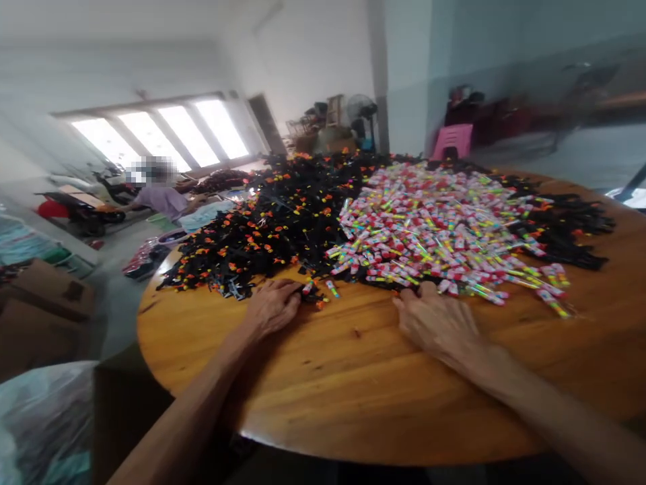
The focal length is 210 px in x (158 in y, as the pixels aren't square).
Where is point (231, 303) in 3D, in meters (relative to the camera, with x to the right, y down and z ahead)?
(-0.197, 0.172, 0.453)

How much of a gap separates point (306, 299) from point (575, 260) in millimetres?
482

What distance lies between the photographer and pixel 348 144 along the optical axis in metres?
4.36

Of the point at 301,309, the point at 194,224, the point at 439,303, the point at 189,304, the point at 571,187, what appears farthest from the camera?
the point at 194,224

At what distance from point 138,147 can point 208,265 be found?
816.5 cm

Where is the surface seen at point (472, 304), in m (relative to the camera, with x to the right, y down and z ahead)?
(0.235, 0.129, 0.330)

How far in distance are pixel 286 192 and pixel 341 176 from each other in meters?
0.16

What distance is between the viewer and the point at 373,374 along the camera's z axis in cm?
28.0

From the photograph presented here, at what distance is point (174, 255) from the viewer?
0.73 metres

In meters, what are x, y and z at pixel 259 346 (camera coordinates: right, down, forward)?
(-0.095, 0.203, 0.312)

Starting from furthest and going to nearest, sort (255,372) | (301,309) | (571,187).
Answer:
(571,187), (301,309), (255,372)

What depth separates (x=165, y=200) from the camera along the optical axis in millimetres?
1924

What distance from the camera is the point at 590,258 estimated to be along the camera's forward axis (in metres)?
0.36

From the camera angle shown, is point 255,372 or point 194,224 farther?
point 194,224

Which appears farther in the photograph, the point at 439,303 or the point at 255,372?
the point at 255,372

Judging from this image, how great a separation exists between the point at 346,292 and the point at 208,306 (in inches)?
11.96

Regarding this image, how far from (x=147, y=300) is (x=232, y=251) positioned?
0.28 m

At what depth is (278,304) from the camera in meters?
0.34

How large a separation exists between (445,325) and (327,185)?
402mm

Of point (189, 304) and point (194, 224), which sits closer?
point (189, 304)

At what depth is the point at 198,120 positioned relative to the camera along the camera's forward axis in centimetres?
624.5

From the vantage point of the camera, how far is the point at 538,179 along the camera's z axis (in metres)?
0.59

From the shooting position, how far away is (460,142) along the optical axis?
2.54 meters
